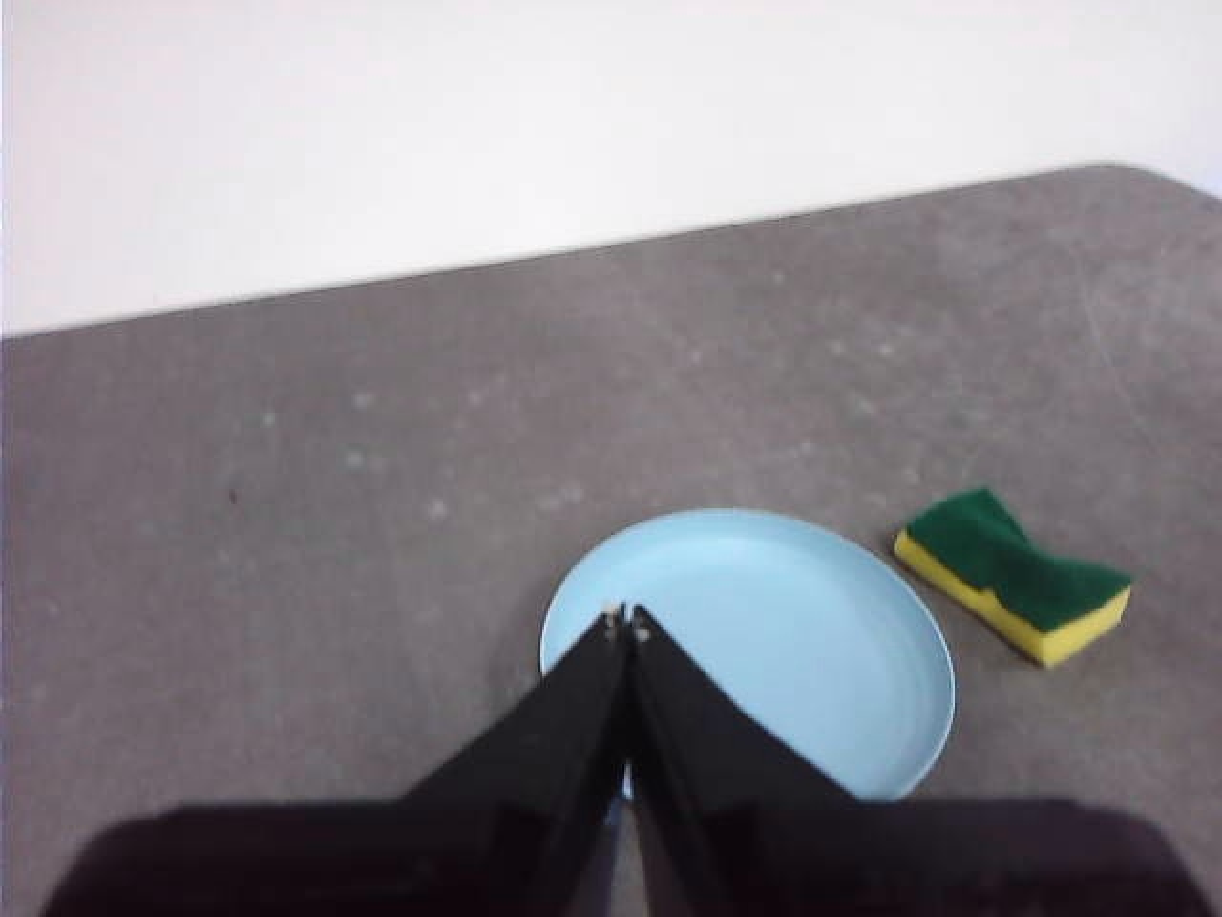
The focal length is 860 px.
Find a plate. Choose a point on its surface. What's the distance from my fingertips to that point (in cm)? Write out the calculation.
Where the fingertips would meet: pixel (625, 635), depth ≈ 13.3 cm
Plate: pixel (764, 640), depth ≈ 46.0 cm
Ahead = object depth - fingertip depth = 46.0 - 13.3 = 32.7 cm
Right of the fingertips ≈ 7.4 cm
Down from the fingertips ≈ 6.9 cm
Distance = √(ahead² + right² + down²) = √(32.7² + 7.4² + 6.9²) = 34.2 cm
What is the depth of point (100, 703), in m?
0.427
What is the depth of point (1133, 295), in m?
0.797
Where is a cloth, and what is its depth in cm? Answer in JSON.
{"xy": [1012, 575], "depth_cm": 46.7}
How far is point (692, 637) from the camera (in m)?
0.461
